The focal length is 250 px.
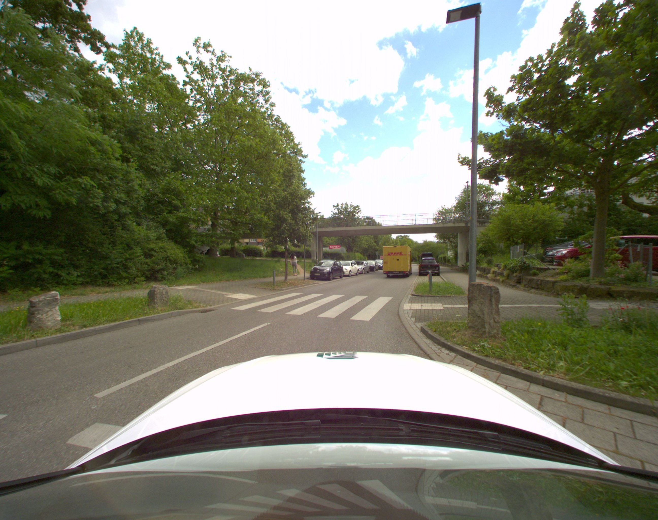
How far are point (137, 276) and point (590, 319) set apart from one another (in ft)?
49.0

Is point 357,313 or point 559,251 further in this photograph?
point 559,251

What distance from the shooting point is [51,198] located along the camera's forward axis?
7.97 m

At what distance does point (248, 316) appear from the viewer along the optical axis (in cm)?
657

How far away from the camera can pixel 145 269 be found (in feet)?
36.0

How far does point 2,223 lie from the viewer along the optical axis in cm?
1023

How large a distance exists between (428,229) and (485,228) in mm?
6417

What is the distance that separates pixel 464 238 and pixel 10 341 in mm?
33858

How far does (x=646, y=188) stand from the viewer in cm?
2568

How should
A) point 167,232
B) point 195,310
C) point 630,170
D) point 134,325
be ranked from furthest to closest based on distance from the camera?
1. point 167,232
2. point 630,170
3. point 195,310
4. point 134,325

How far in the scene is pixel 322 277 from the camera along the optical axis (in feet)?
58.3

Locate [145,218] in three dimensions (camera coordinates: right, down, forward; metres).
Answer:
(-9.55, -1.99, 12.53)

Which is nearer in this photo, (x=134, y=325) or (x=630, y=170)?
(x=134, y=325)

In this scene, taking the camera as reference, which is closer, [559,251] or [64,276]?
[64,276]

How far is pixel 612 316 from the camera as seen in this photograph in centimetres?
403

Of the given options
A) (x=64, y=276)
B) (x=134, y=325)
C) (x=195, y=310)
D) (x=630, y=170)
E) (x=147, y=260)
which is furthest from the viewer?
(x=147, y=260)

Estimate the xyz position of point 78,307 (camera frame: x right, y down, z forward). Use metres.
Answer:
(-6.34, 1.20, 6.10)

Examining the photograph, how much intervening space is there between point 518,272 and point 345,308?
9.28 meters

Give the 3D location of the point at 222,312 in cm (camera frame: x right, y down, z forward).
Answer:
(-312, 150, 691)

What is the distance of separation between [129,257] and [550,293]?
53.9 ft

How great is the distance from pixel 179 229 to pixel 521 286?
17024mm

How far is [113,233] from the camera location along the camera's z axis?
1149 centimetres

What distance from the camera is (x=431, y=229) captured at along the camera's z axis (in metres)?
28.5
